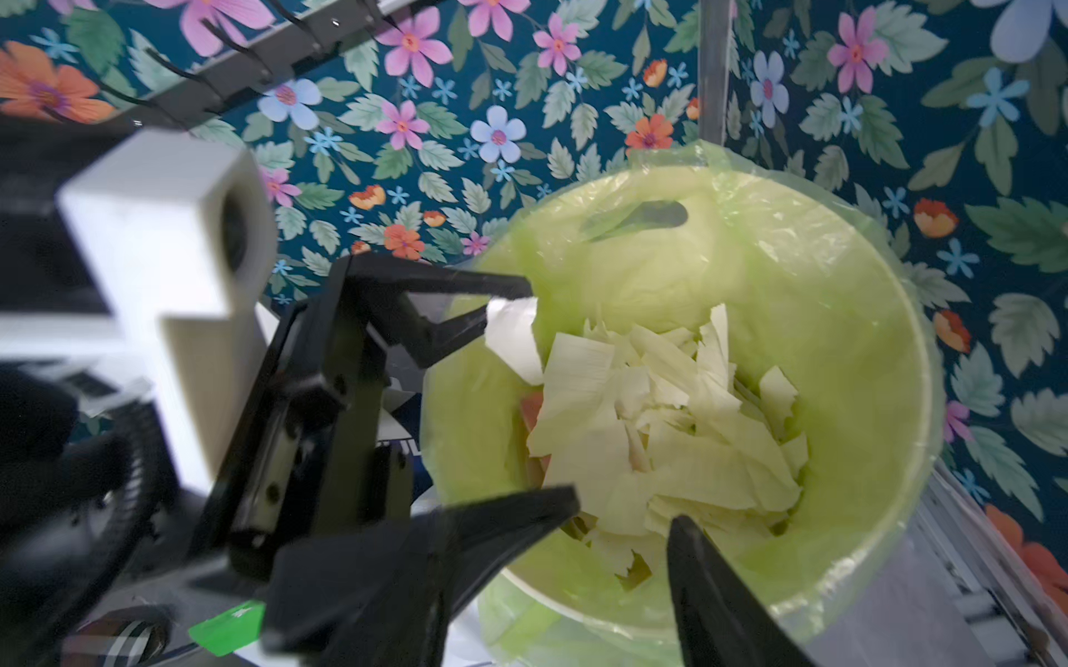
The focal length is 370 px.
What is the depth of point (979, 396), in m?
0.34
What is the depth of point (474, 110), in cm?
58.7
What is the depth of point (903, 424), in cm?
16.5
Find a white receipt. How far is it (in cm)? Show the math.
Location: (509, 315)
Edges: (485, 343), (534, 340)
Span in pixels = √((534 - 485)² + (343 - 340)²) = 49 px
Actual span ≈ 2.4 cm
Depth = focal length · actual span / span in pixels = 370 · 2.4 / 49 = 18.1 cm
